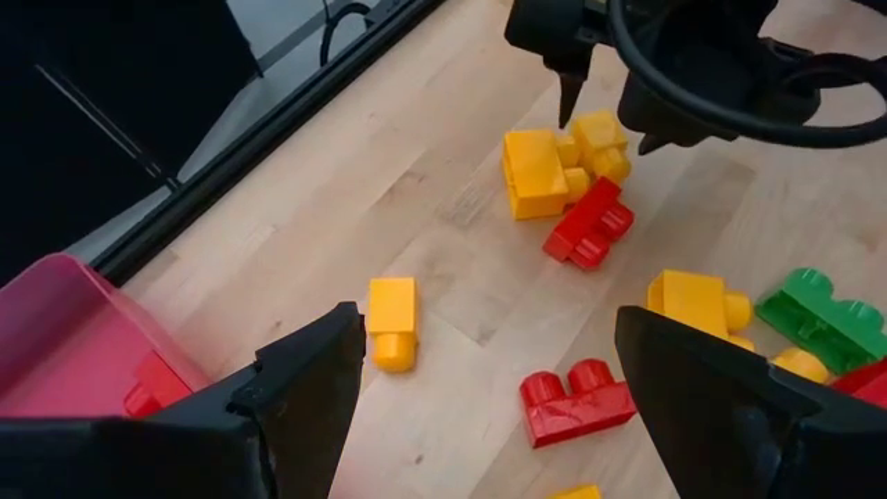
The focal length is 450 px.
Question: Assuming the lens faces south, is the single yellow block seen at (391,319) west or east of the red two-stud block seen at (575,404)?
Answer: east

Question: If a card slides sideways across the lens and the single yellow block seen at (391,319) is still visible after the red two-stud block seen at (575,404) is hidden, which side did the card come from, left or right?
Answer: right

